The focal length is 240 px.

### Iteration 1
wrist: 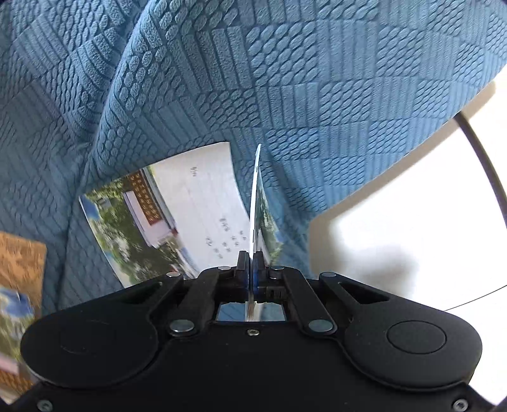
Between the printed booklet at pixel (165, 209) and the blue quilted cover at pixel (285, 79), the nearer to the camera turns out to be the blue quilted cover.
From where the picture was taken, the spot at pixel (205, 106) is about 20.4cm away.
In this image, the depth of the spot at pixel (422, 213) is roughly 34.3cm.

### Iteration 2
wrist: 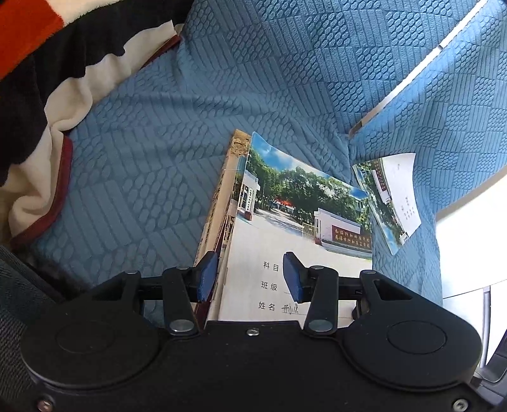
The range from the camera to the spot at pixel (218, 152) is 26.3cm.
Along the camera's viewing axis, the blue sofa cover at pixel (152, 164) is 21.9cm out.
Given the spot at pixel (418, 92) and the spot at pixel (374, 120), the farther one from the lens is the spot at pixel (374, 120).
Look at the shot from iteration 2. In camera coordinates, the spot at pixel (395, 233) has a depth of 37.4cm.
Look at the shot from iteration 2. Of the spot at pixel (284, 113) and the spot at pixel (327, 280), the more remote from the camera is the spot at pixel (284, 113).
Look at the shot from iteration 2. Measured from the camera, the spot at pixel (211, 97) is 27.7cm away.
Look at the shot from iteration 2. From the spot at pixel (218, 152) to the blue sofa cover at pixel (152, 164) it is 7.7cm.
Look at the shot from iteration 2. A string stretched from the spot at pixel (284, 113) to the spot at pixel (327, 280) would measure 31.4cm.
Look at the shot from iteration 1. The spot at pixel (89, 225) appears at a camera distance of 19.5cm.
